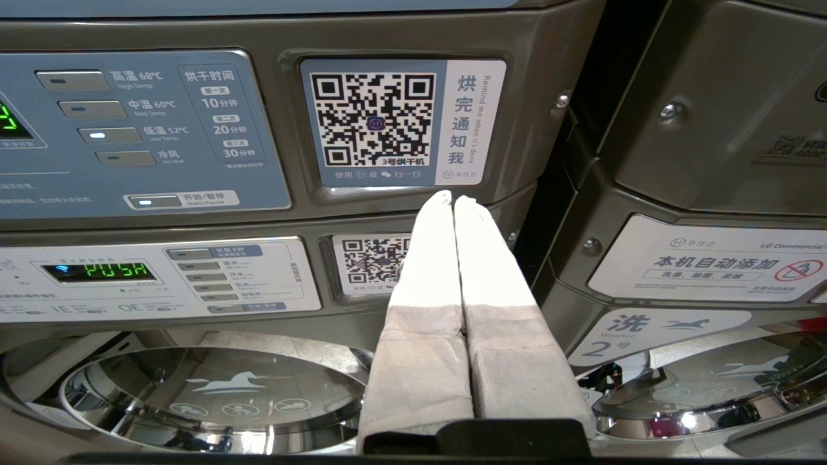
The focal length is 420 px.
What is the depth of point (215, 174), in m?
0.243
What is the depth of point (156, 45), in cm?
18.6
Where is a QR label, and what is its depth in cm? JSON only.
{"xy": [375, 105], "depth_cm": 22.9}
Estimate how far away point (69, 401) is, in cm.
54.9
